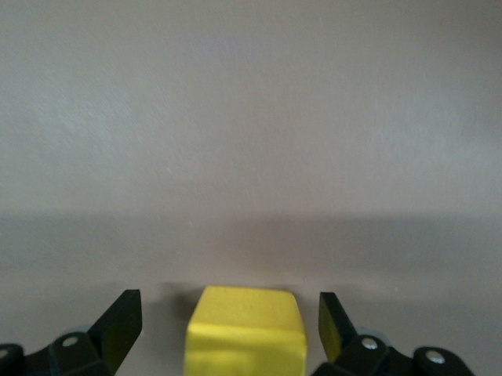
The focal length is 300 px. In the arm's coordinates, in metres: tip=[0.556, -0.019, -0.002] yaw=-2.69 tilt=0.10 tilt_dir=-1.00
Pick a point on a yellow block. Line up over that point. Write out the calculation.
Yellow block: at (245, 332)
Going straight down, the gripper lands at: (233, 299)
Error right in the image ≈ 0.008 m
Error up in the image ≈ 0.002 m
Image right, in the arm's axes = (cos(yaw), sin(yaw)) = (cos(-2.69), sin(-2.69)) = (-0.900, -0.436)
Image up, in the arm's axes = (-sin(yaw), cos(yaw)) = (0.436, -0.900)
Move = error right × image right + error up × image up = 0.008 × (-0.900, -0.436) + 0.002 × (0.436, -0.900) = (-0.006, -0.005) m
New position = tip + move = (0.556, -0.019) + (-0.006, -0.005) = (0.550, -0.024) m
Length of the move = √((-0.006)² + (-0.005)²) = 0.008 m
Already lined up (within 0.02 m)? 0.008 < 0.02, so yes
